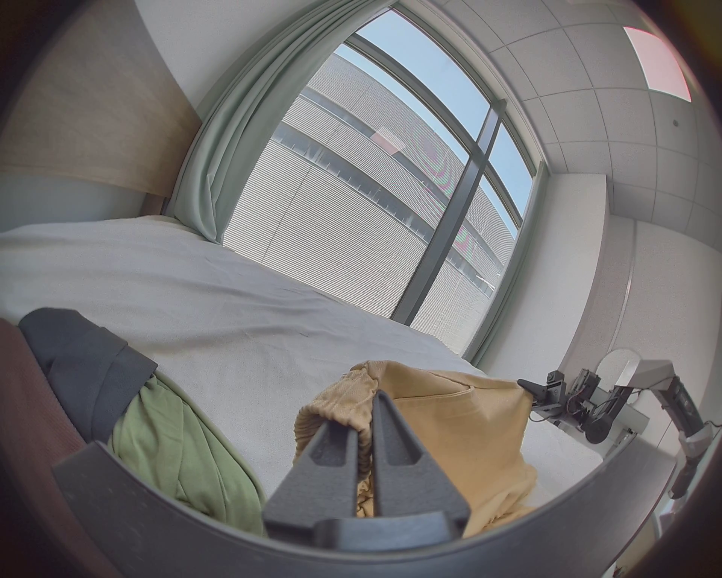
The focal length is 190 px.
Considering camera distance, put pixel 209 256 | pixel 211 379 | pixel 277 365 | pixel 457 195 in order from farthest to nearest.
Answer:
1. pixel 457 195
2. pixel 209 256
3. pixel 277 365
4. pixel 211 379

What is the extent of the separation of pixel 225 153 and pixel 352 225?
0.785 m

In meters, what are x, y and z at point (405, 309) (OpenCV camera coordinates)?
(0.341, 0.151, 1.446)

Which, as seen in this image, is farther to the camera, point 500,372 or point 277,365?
point 500,372

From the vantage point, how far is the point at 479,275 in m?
1.673

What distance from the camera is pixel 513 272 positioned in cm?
170.7

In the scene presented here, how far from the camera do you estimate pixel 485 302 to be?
5.879 ft

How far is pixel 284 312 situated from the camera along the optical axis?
49.3 centimetres

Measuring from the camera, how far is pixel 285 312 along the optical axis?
49.9 cm

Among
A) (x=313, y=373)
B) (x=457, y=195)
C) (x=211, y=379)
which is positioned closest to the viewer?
(x=211, y=379)

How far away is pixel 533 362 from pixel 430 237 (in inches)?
60.25

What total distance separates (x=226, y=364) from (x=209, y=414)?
0.083 meters

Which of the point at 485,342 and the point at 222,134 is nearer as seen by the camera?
the point at 222,134

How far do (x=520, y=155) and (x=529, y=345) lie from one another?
221.8cm

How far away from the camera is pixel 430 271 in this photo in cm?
139.5

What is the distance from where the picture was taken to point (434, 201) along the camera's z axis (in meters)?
1.401

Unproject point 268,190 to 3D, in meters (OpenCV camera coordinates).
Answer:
(-0.479, -0.515, 0.895)

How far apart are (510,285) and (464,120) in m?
1.674

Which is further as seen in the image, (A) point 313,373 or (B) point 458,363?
(B) point 458,363

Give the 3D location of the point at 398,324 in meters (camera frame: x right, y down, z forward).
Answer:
(0.251, 0.233, 1.275)

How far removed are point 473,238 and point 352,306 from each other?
125.7cm

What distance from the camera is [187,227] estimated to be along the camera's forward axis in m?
0.648

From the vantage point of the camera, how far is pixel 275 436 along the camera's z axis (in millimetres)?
166
